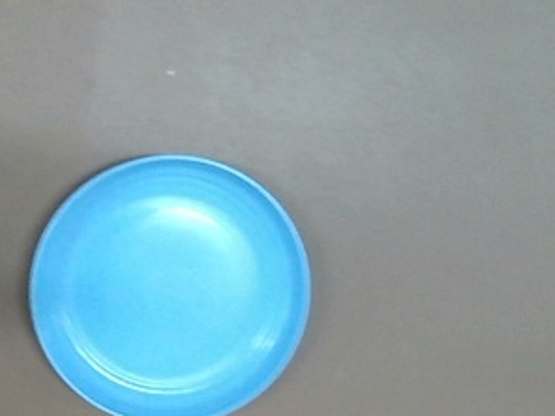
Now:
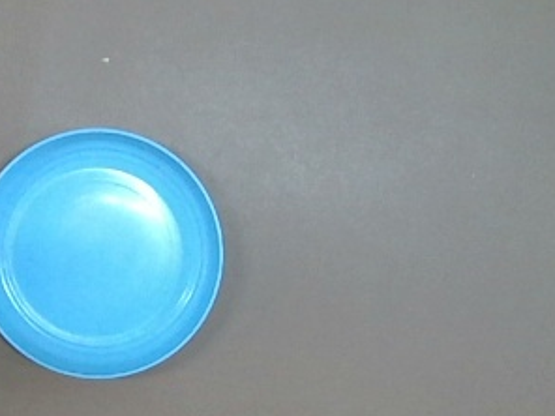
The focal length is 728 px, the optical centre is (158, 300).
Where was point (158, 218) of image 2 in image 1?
[235, 247]
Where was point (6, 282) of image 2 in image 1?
[71, 329]
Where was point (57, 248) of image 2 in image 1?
[124, 286]
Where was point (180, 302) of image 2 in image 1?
[262, 338]
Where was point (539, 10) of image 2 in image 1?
out of view
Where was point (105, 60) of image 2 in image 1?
[170, 73]
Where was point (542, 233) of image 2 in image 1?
out of view
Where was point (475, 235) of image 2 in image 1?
out of view
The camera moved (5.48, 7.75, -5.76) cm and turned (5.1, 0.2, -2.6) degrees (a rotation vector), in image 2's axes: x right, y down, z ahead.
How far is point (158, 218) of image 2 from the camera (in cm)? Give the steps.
In image 1: (235, 247)
Lens distortion: small
With the camera's turn undone = (235, 247) rotated by (-5.1, -0.2, 2.6) degrees = (233, 315)
Disparity in y = 315 - 218 = 97 px
Pixels from centre = 315 - 300 = 15 px
Depth = (focal length * move down - pixels from centre * move ahead) / disparity = (728 * 7.75 - 15 * (-5.76)) / 97 = (5642 - (-86.4)) / 97 = 5728.4 / 97 = 59.1 cm
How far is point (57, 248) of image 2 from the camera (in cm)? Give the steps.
In image 1: (124, 286)
Lens distortion: small
With the camera's turn undone = (124, 286) rotated by (-5.1, -0.2, 2.6) degrees = (121, 349)
Disparity in y = 349 - 248 = 101 px
Pixels from centre = 349 - 300 = 49 px
Depth = (focal length * move down - pixels from centre * move ahead) / disparity = (728 * 7.75 - 49 * (-5.76)) / 101 = (5642 - (-282.24)) / 101 = 5924.24 / 101 = 58.7 cm
